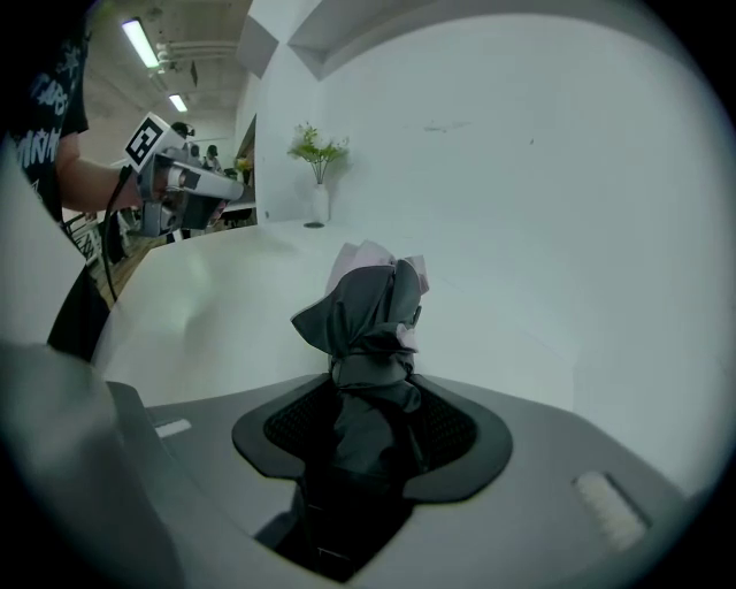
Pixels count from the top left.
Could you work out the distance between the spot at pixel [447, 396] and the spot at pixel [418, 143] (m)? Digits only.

0.409

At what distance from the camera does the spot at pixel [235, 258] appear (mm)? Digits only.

312

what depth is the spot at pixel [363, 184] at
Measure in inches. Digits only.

16.9

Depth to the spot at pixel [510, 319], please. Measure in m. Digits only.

0.256

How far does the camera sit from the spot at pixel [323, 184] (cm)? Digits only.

50.6

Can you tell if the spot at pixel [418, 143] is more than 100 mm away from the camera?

Yes.

